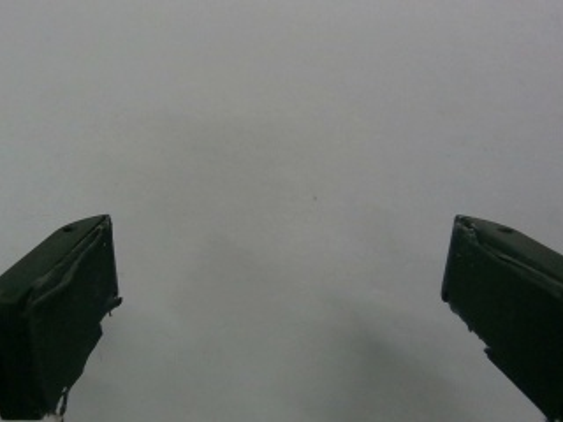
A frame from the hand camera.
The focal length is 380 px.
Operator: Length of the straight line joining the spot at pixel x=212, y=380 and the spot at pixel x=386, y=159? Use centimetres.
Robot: 10.7 centimetres
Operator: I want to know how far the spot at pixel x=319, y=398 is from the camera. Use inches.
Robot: 4.6 inches
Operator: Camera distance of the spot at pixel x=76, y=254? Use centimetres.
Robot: 7.2 centimetres
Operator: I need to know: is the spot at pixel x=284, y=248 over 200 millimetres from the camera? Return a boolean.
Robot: false
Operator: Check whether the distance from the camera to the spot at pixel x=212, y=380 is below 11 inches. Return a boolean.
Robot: true
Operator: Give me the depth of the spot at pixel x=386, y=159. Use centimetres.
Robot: 16.1 centimetres
